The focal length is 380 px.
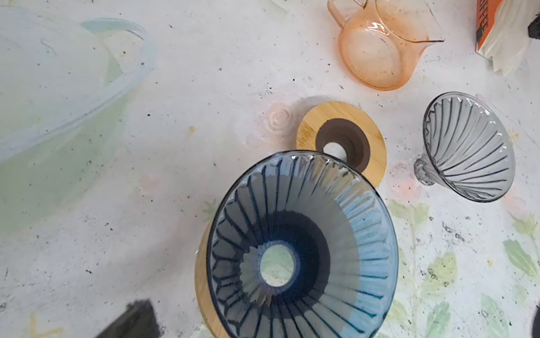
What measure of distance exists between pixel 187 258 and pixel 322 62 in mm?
242

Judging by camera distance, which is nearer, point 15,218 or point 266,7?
point 15,218

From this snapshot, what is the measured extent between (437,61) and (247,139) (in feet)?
0.950

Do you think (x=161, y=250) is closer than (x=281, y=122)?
Yes

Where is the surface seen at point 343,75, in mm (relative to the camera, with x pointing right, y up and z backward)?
(89, 105, -445)

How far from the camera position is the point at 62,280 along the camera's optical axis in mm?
336

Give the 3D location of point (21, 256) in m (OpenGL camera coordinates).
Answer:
(-0.174, -0.055, -0.335)

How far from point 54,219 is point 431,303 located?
1.117ft

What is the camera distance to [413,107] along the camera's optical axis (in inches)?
17.90

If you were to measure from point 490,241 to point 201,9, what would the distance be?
0.412m

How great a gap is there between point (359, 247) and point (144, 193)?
0.211 m

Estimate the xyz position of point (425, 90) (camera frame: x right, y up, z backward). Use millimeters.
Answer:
(203, 95, -467)

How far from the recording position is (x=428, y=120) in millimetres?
355

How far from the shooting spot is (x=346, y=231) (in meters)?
0.231

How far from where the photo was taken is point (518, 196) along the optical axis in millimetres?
448

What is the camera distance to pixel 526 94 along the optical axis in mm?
509

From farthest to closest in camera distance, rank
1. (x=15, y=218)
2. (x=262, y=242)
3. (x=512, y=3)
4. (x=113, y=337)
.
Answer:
(x=512, y=3) > (x=15, y=218) > (x=262, y=242) > (x=113, y=337)

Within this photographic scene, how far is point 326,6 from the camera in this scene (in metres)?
0.474

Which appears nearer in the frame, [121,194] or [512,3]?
[121,194]

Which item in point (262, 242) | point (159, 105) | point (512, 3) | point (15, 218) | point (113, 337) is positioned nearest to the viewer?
point (113, 337)

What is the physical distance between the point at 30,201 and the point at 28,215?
0.035ft

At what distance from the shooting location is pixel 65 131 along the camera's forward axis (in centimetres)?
36.6

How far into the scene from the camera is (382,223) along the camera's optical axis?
208mm
